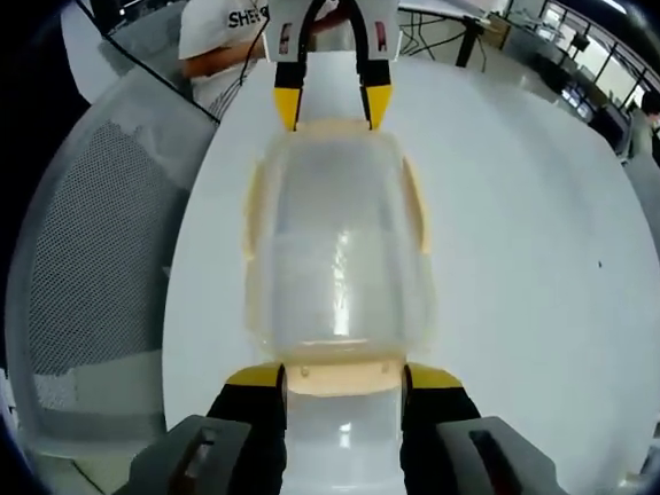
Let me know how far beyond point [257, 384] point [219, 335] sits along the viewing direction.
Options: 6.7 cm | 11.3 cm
11.3 cm
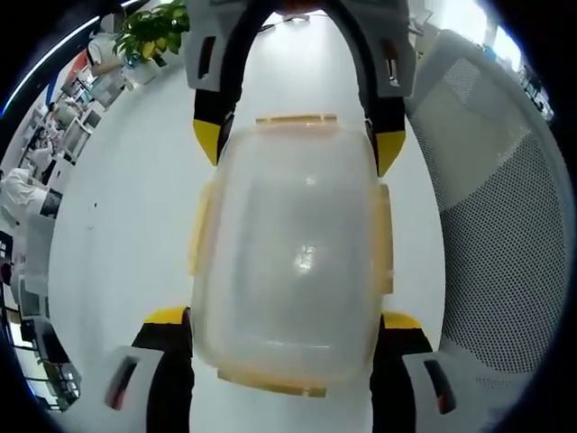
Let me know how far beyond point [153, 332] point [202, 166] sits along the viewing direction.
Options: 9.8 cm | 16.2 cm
16.2 cm
